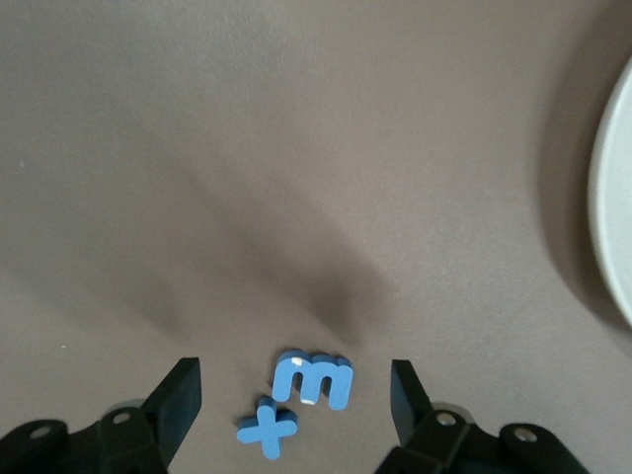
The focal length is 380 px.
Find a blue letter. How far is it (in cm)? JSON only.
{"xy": [319, 367], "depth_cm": 17.5}
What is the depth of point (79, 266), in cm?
17.2
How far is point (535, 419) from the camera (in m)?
0.19
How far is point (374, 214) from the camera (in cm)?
16.8
